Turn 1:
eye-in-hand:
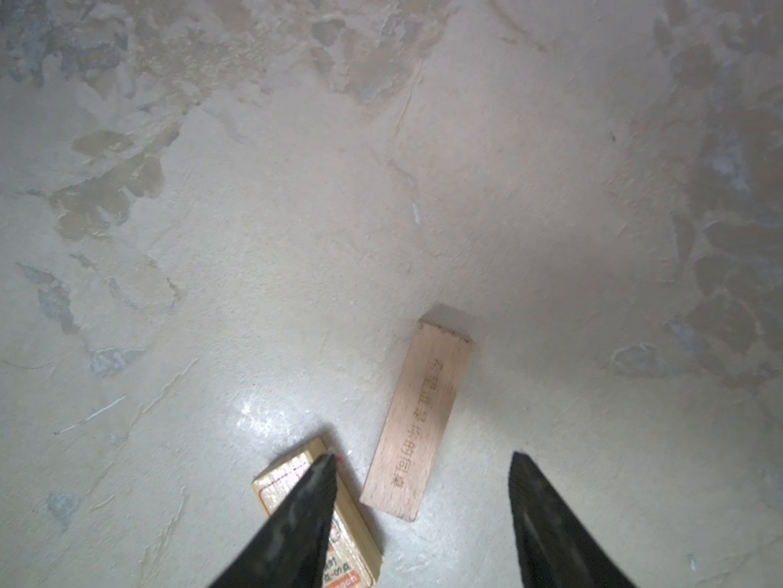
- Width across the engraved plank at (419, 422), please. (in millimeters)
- 25 mm.
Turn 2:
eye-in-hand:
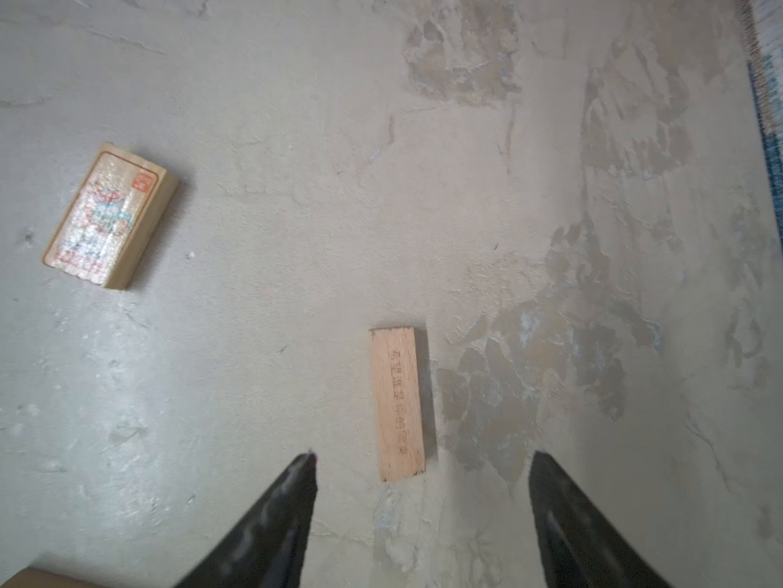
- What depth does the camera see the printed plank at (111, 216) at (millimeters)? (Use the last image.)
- 156 mm.
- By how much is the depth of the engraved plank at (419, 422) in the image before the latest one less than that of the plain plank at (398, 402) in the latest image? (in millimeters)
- 41 mm.
